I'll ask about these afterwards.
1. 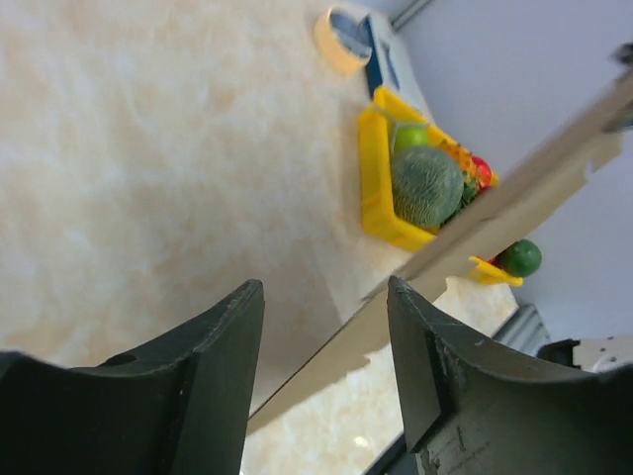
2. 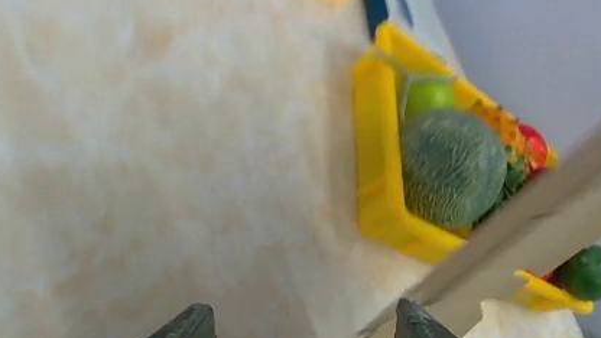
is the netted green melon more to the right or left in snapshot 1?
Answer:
right
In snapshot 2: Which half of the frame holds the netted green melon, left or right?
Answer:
right
